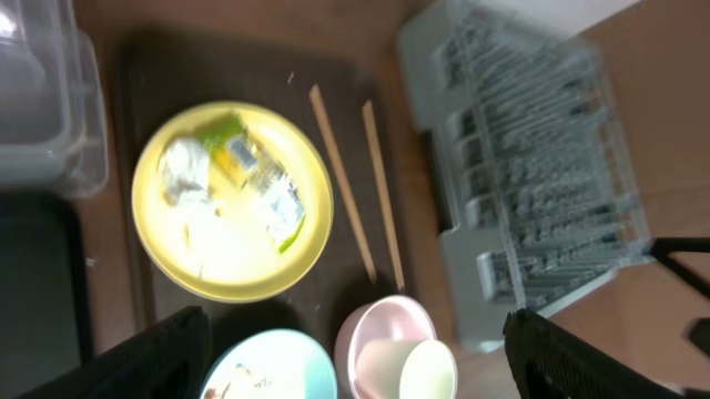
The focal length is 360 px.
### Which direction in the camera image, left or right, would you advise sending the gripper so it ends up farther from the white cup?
left

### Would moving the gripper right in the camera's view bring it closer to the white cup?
yes

